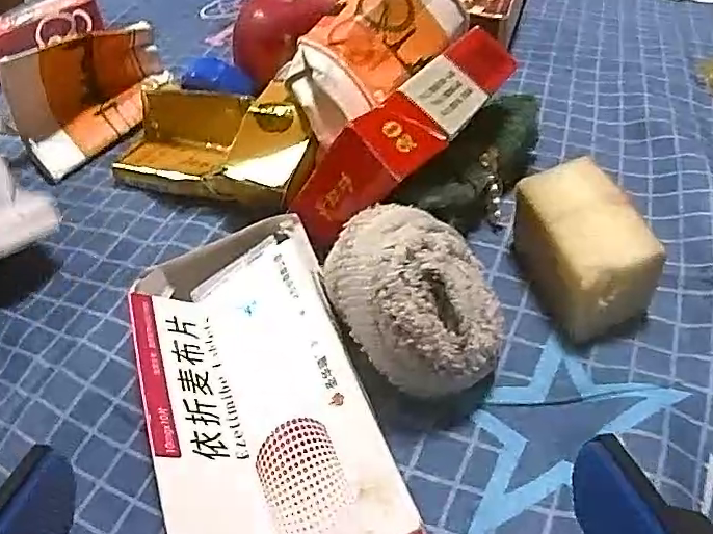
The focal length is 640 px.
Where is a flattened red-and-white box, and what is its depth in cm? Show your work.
Pixel: (290, 476)
Edge pixels: (165, 522), (382, 432)
Span in pixels = √((382 − 165)² + (522 − 432)²) = 235 px
Physical span ≈ 5.3 cm
Depth = focal length × physical span ÷ span in pixels = 640 × 5.3 ÷ 235 = 14.4 cm
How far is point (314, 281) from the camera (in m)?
0.181
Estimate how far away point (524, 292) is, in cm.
19.2
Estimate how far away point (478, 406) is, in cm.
16.5
